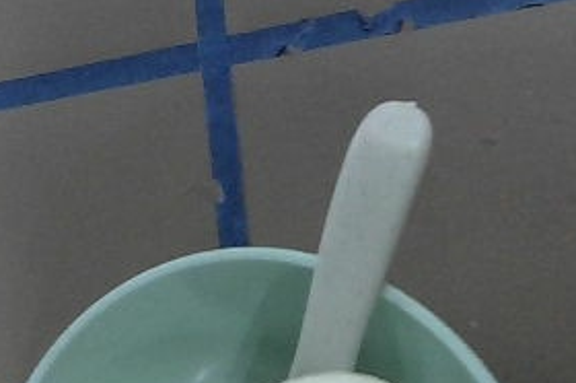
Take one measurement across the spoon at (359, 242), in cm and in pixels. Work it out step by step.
Physical size ≈ 1.7 cm
Edges: (324, 229), (394, 255)
Size in the image = √((394 - 324)² + (255 - 229)²) = 75 px
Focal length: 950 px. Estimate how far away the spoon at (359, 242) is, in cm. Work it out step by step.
Depth = focal length · physical size / size in the image = 950 · 1.7 / 75 = 21.5 cm
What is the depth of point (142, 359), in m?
0.251
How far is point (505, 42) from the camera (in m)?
0.272
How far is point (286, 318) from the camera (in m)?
0.250
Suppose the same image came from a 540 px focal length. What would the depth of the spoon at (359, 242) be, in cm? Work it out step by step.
Depth = focal length · physical size / size in the image = 540 · 1.7 / 75 = 12.2 cm
